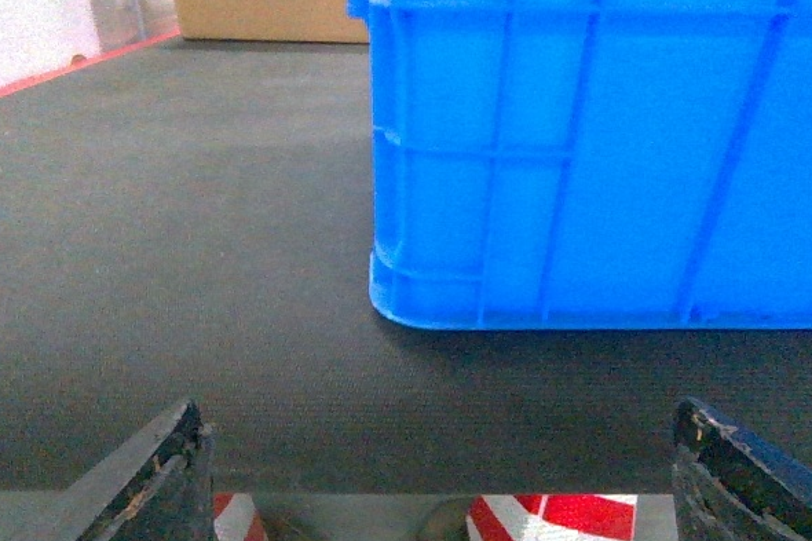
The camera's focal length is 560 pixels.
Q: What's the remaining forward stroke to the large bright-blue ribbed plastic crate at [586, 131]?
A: 5.0 in
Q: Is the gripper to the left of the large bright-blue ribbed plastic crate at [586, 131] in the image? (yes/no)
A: yes
